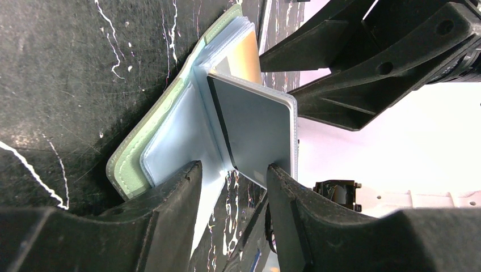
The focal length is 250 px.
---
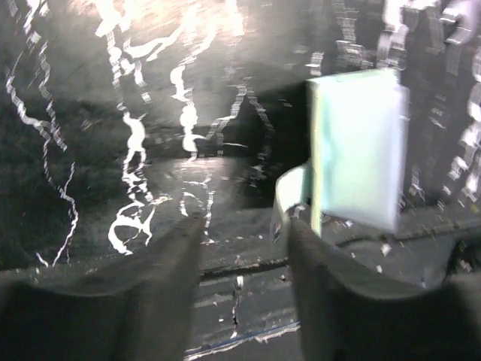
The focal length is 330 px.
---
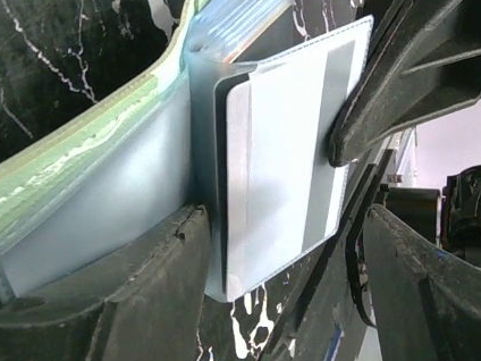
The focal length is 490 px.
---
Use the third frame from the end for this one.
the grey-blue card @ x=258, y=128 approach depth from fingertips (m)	0.007
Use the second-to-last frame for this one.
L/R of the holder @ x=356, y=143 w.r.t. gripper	right
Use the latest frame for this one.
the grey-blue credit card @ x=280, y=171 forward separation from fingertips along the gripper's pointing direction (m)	0.007
